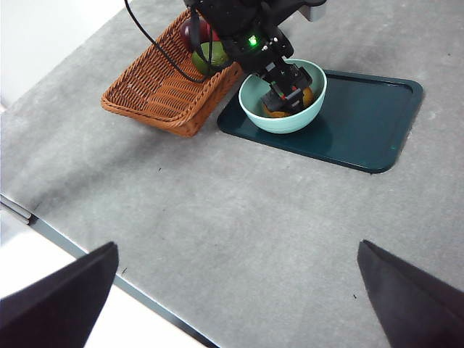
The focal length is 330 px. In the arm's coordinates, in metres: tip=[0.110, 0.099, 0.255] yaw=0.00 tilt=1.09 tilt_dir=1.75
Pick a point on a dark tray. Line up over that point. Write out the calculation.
Dark tray: at (358, 132)
Spot straight below the gripper: below the image
Gap right in the image ≈ 0.091 m
Gap up in the image ≈ 0.264 m
Image right, in the arm's axes = (cos(yaw), sin(yaw)) = (cos(0.00), sin(0.00)) = (1.000, 0.000)
Image up, in the arm's axes = (-sin(yaw), cos(yaw)) = (0.000, 1.000)
Move = gap right · image right + gap up · image up = 0.091 · (1.000, 0.000) + 0.264 · (0.000, 1.000) = (0.091, 0.264) m
New position = tip + move = (0.110, 0.099) + (0.091, 0.264) = (0.201, 0.363) m
Distance to move = √(0.091² + 0.264²) = 0.279 m
Already lined up (within 0.02 m)? 0.279 ≥ 0.02, so no
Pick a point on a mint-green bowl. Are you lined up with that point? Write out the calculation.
Mint-green bowl: at (255, 87)
Spot straight below the gripper: below the image
Gap right in the image ≈ -0.033 m
Gap up in the image ≈ 0.345 m
Image right, in the arm's axes = (cos(yaw), sin(yaw)) = (cos(0.00), sin(0.00)) = (1.000, 0.000)
Image up, in the arm's axes = (-sin(yaw), cos(yaw)) = (0.000, 1.000)
Move = gap right · image right + gap up · image up = -0.033 · (1.000, 0.000) + 0.345 · (0.000, 1.000) = (-0.033, 0.345) m
New position = tip + move = (0.110, 0.099) + (-0.033, 0.345) = (0.077, 0.444) m
Distance to move = √((-0.033)² + 0.345²) = 0.347 m
Lined up (within 0.02 m)? 0.347 ≥ 0.02, so no
